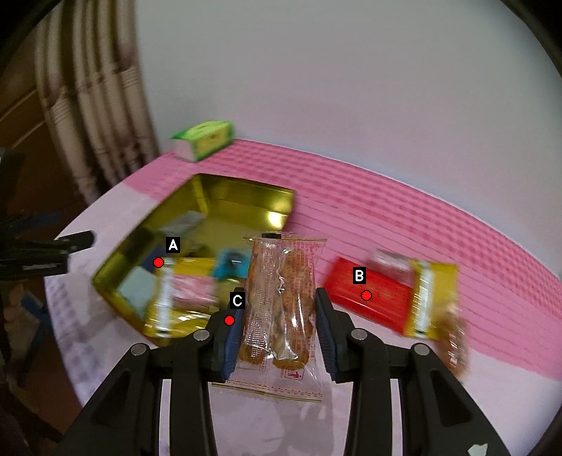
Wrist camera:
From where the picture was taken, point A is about 9 in away.
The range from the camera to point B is 8 in.
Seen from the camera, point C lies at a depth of 3 in.
